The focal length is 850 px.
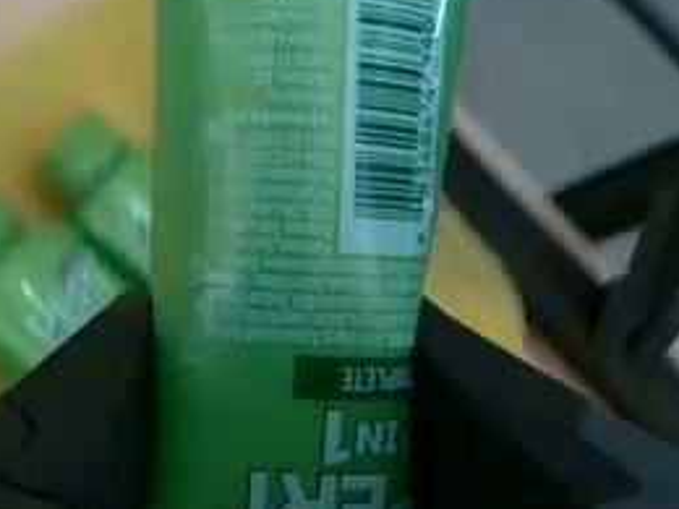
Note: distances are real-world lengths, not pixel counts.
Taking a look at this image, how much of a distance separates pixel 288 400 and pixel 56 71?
0.620 ft

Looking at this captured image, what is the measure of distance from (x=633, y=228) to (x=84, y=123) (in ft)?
0.665

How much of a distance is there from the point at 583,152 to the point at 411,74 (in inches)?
62.14

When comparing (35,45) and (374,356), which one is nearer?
(374,356)

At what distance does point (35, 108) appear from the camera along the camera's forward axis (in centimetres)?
23.6

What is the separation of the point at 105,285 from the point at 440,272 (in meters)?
0.081

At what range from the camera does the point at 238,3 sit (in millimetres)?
82

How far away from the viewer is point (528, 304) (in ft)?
0.935

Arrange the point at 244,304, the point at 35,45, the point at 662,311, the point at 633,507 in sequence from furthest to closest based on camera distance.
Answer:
the point at 662,311
the point at 35,45
the point at 244,304
the point at 633,507

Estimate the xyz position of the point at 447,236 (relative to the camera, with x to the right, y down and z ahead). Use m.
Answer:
(0.025, -0.005, 0.215)

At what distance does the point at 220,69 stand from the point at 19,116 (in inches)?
6.78

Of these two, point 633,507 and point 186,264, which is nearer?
point 633,507

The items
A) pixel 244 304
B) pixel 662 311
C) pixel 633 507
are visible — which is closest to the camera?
pixel 633 507

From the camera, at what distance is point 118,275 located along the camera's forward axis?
205 mm

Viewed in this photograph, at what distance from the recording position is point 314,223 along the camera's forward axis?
0.084 m

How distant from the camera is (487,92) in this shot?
1.541m

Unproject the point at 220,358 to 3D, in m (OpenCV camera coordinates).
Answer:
(-0.012, 0.010, 0.085)

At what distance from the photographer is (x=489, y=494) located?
0.079 m

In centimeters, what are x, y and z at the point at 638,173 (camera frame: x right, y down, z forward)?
(10.7, -3.0, 33.2)

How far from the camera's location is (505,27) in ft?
5.286

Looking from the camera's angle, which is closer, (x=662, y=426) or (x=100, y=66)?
(x=100, y=66)

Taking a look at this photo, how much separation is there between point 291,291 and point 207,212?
0.037ft

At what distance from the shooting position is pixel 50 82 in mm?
241
